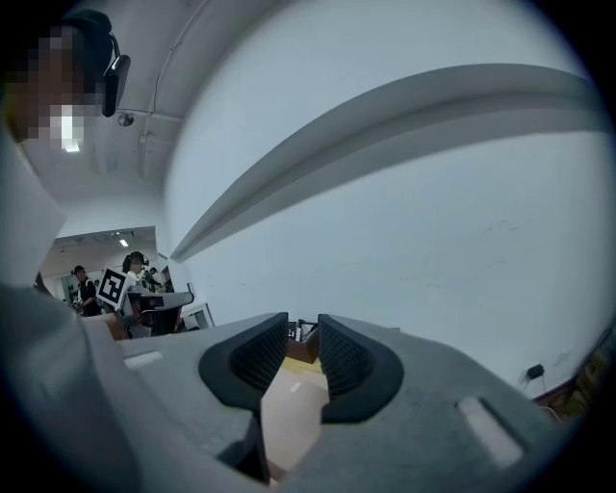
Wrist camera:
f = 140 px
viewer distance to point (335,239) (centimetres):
51
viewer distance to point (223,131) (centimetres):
57
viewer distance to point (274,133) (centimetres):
40
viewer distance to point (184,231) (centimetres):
108
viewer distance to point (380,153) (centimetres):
38
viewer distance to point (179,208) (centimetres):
115
